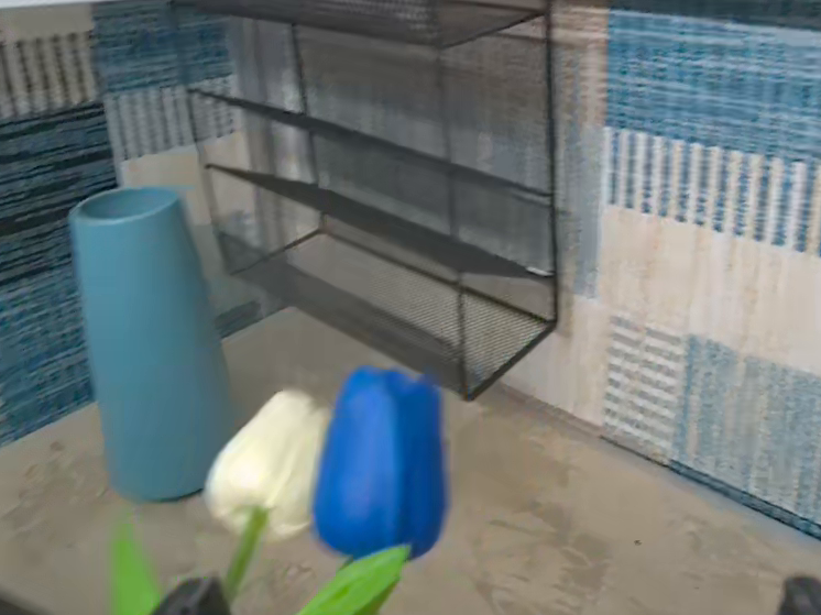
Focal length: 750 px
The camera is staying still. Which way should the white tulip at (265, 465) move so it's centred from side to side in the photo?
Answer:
right
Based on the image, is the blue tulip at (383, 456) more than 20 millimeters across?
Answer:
Yes.
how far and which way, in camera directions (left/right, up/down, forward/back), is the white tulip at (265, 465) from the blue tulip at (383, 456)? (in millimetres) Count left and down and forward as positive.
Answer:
[46, 21, 57]
